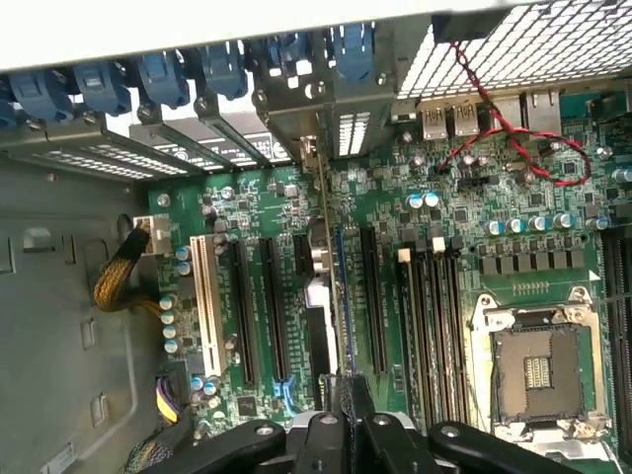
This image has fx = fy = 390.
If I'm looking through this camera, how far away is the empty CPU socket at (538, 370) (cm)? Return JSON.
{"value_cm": 23.6}
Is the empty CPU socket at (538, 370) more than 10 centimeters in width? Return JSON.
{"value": false}
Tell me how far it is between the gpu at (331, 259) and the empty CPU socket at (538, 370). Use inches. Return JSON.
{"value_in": 6.4}
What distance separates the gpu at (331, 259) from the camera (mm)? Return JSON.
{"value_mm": 170}
